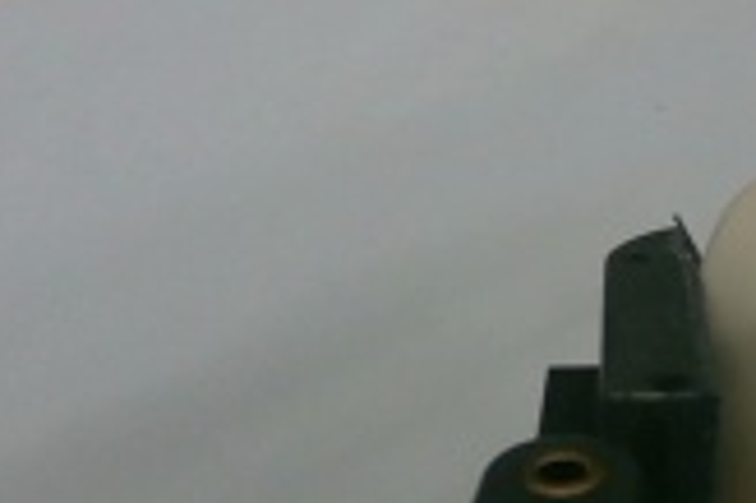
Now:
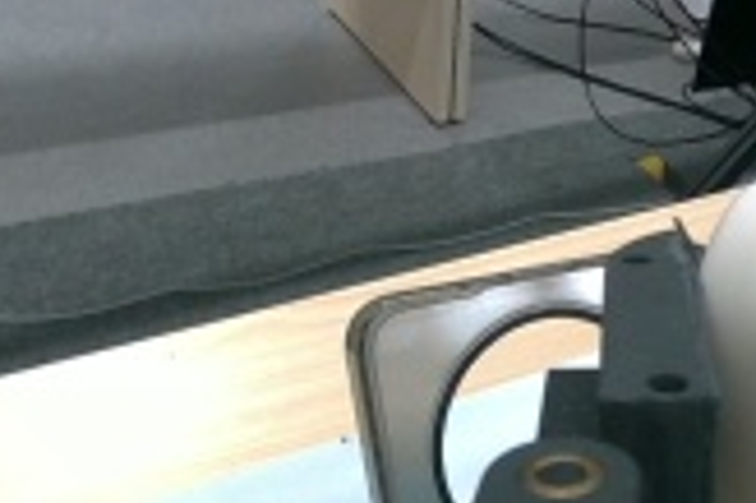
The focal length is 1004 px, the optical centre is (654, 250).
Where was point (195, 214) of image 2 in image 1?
out of view
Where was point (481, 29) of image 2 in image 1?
out of view
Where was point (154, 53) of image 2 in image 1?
out of view
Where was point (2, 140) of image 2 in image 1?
out of view
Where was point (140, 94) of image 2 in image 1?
out of view
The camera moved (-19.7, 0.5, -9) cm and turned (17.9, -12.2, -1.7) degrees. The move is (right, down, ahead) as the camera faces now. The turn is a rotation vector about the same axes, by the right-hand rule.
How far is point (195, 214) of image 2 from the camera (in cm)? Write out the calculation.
Same point in image 1: out of view, so can't triangulate
Estimated depth ≈ 150.1 cm
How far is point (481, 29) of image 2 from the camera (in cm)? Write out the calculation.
Same point in image 1: out of view, so can't triangulate
Estimated depth ≈ 214.2 cm
